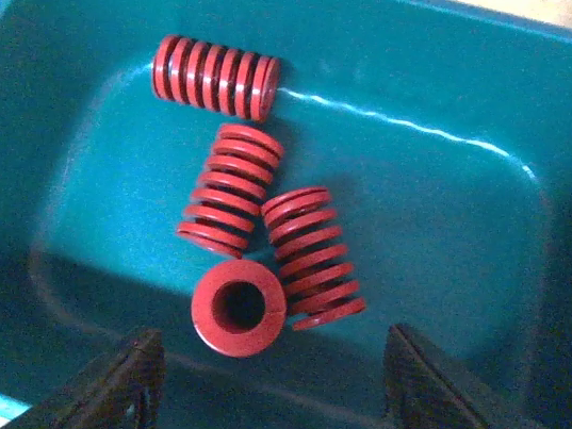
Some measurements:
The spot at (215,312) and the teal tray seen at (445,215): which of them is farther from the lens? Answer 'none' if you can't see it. The teal tray seen at (445,215), it's more distant.
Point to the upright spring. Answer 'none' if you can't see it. (238,309)
